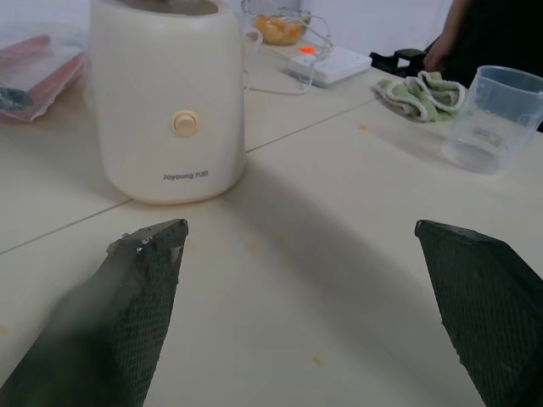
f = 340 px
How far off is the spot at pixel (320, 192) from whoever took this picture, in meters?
I'd estimate 0.354 m.
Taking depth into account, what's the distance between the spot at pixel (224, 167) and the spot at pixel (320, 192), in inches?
Roughly 4.3 in.
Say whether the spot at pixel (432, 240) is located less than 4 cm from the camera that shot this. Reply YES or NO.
NO.
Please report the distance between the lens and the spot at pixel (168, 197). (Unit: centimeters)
About 29.0 cm from the camera.
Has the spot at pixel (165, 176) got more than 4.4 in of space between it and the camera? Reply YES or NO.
YES.
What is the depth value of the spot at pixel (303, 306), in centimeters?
It's about 24.4 cm away.
